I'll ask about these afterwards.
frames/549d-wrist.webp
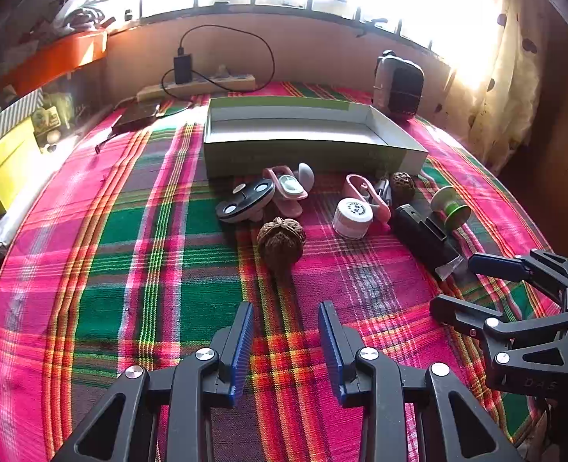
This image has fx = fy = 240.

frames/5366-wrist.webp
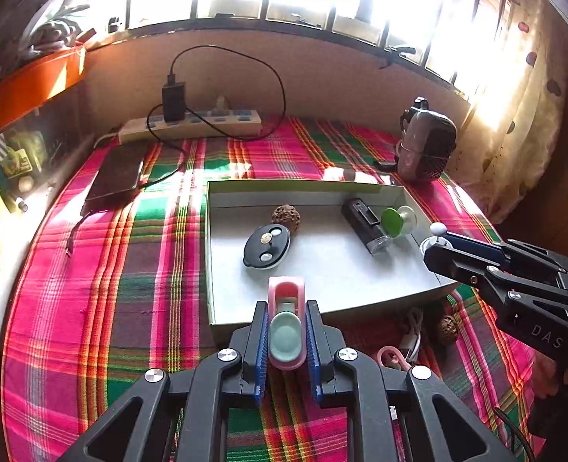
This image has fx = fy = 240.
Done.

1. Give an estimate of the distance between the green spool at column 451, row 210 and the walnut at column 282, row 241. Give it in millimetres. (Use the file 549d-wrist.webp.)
171 mm.
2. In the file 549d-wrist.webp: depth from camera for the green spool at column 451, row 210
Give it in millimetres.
185 mm.
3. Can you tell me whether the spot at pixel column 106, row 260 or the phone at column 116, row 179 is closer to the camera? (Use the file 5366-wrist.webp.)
The spot at pixel column 106, row 260.
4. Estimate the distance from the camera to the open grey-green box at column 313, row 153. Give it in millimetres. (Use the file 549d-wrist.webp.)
208 mm.
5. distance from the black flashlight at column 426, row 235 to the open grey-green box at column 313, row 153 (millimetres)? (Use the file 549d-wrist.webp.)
119 mm.
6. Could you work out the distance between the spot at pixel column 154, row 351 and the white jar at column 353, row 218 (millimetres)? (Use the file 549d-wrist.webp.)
148 mm.
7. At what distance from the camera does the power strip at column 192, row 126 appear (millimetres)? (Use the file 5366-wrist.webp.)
353 mm.
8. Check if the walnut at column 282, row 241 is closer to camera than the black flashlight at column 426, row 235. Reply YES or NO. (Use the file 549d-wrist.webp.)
YES.
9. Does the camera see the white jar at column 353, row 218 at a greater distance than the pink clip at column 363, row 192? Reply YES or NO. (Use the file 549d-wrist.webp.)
NO.
